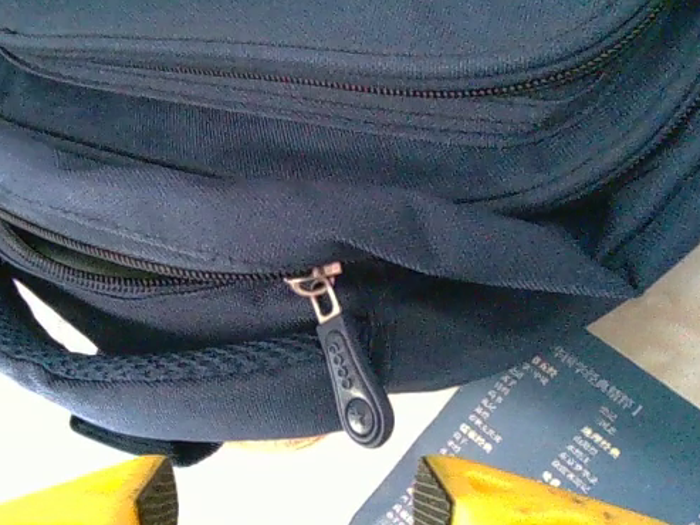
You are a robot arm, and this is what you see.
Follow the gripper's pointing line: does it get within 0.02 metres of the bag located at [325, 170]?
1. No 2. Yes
1
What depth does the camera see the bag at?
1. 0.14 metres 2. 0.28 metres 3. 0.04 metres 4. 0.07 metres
1
